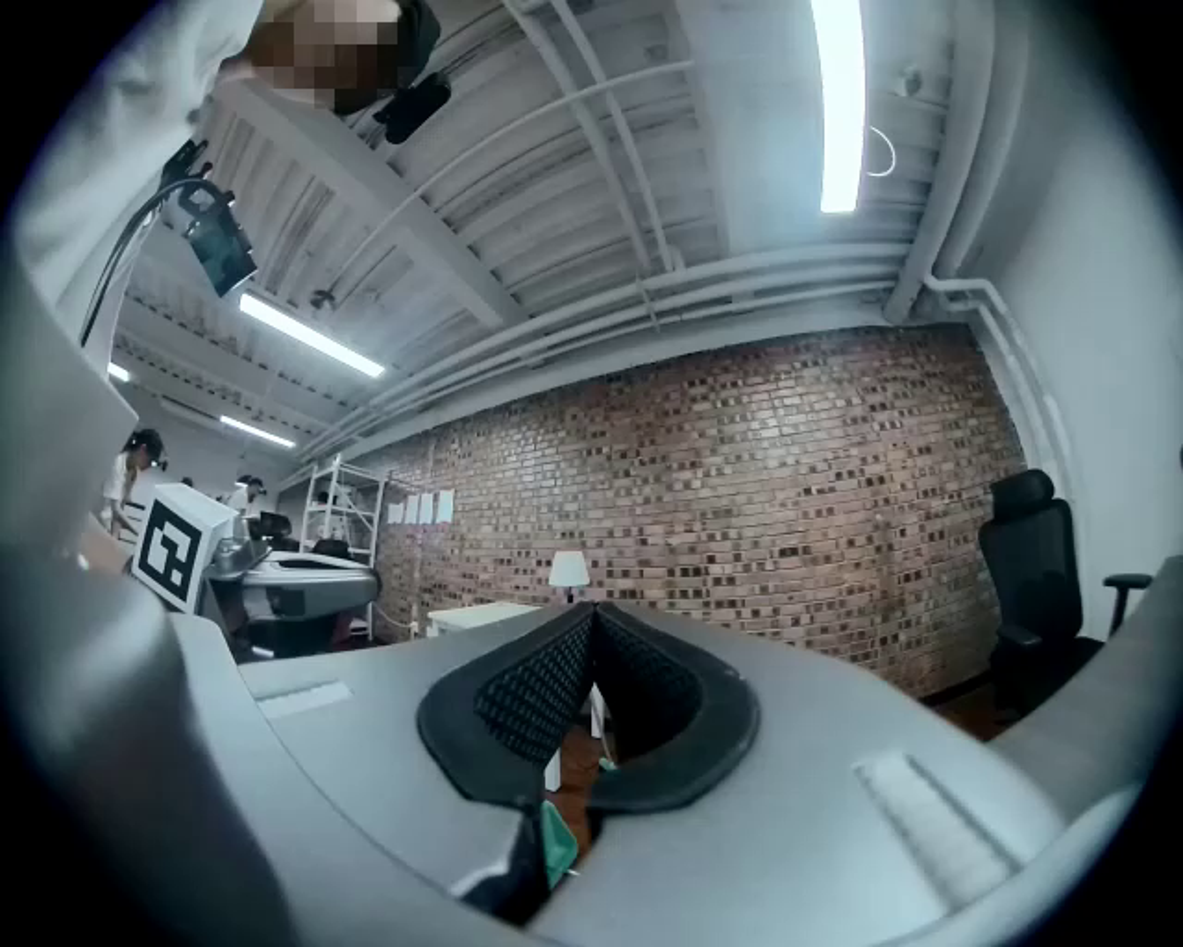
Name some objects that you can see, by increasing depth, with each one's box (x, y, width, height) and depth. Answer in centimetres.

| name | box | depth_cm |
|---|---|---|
| white side table | [427, 603, 177, 189] | 131.3 |
| white table lamp | [549, 551, 41, 52] | 139.3 |

